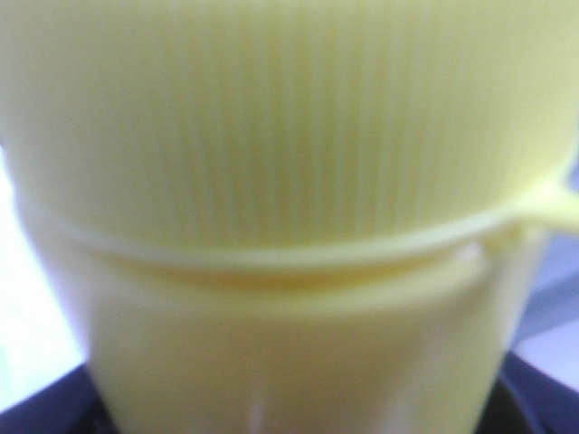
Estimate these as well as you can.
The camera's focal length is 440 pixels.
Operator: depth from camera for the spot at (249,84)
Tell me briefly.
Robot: Approximately 0.091 m.
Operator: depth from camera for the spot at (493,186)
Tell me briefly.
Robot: Approximately 0.244 m.
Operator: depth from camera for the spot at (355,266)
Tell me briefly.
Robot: Approximately 0.115 m.
